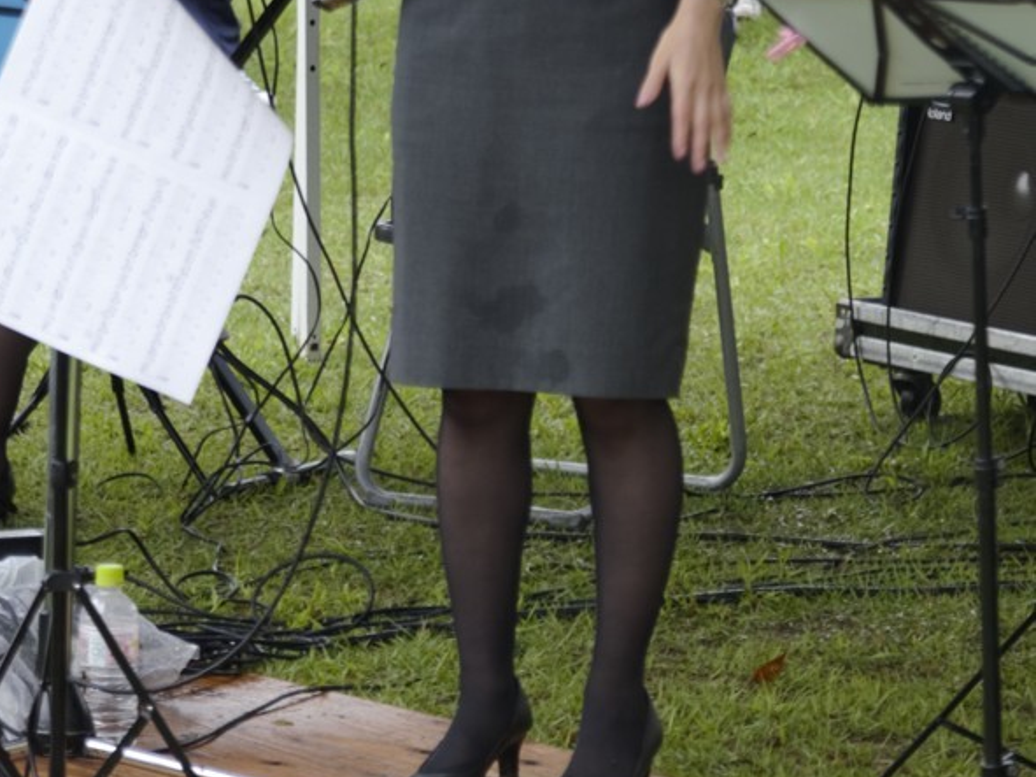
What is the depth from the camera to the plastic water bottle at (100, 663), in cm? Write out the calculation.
Opposite edges: (112, 563), (103, 739)
Physical size parallel to the image plane ≈ 28.0 cm
Size in the image = sqrt((112 - 103)^2 + (739 - 563)^2) = 176 px
Focal length ≈ 4970 px
Depth = focal length * physical size / size in the image = 4970 * 28.0 / 176 = 790.7 cm
